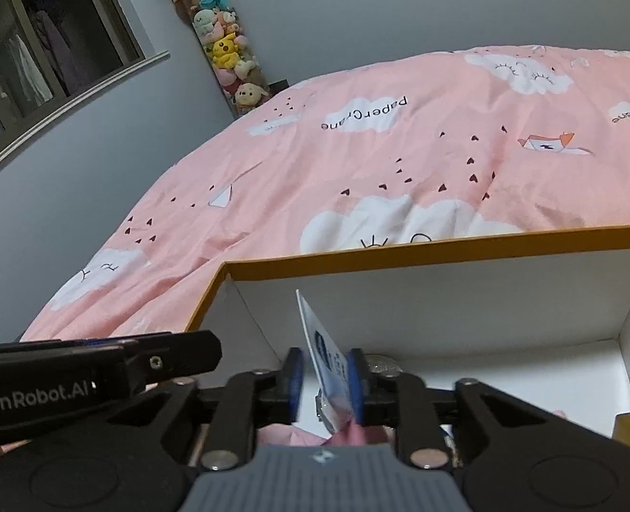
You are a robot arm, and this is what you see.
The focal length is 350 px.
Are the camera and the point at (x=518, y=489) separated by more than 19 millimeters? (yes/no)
Yes
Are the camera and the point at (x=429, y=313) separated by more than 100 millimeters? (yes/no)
Yes
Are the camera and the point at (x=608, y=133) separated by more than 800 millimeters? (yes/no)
No
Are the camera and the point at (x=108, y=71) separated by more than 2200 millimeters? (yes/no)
No
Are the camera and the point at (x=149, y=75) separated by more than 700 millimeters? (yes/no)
Yes
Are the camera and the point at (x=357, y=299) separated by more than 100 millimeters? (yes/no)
Yes
